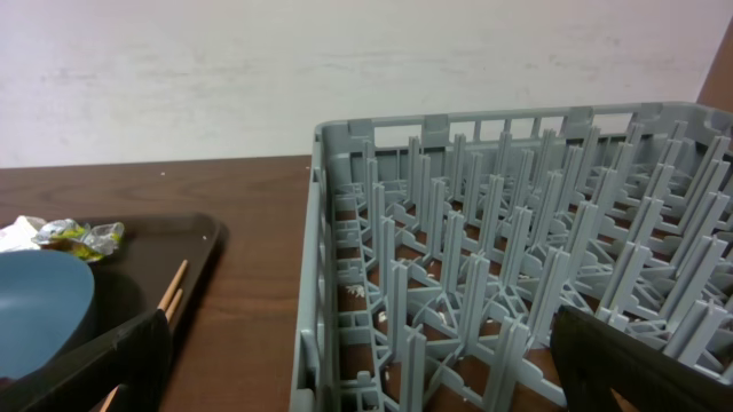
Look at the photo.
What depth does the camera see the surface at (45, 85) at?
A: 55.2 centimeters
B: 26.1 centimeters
A
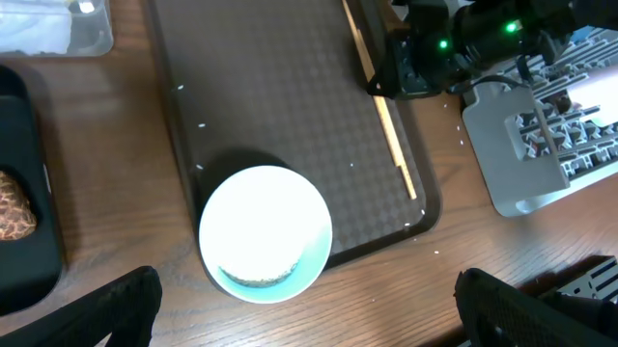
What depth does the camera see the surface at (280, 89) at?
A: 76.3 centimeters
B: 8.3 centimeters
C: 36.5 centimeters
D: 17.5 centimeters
C
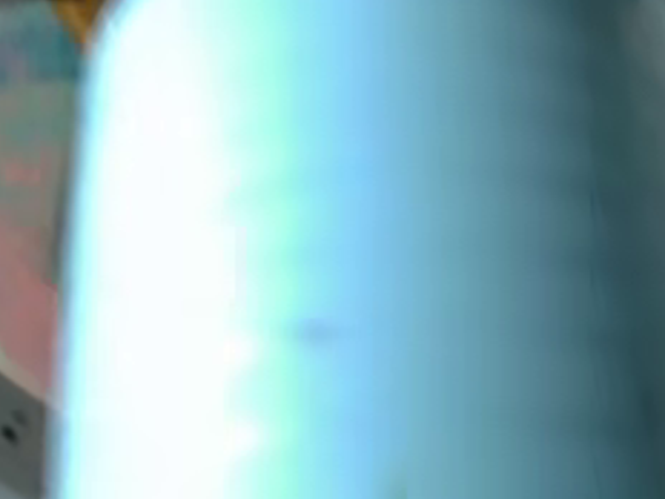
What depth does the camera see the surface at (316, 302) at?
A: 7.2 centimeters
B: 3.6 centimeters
A
